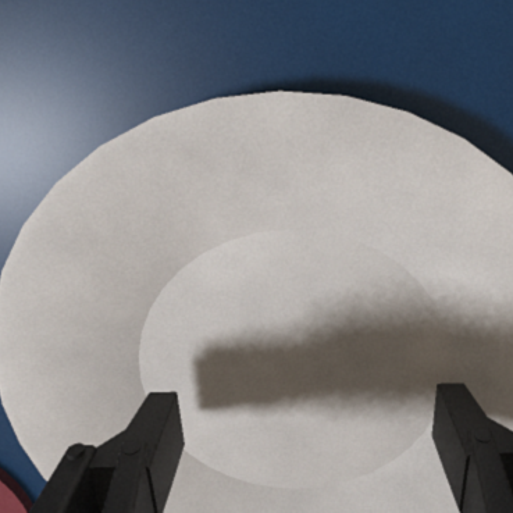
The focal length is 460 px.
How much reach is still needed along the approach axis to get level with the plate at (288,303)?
1.4 centimeters
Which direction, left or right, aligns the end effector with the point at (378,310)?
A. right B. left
A. right
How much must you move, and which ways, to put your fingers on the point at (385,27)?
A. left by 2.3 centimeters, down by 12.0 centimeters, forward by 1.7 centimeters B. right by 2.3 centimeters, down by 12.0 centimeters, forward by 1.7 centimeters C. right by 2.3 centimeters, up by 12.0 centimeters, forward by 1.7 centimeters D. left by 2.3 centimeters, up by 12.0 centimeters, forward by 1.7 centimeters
C. right by 2.3 centimeters, up by 12.0 centimeters, forward by 1.7 centimeters
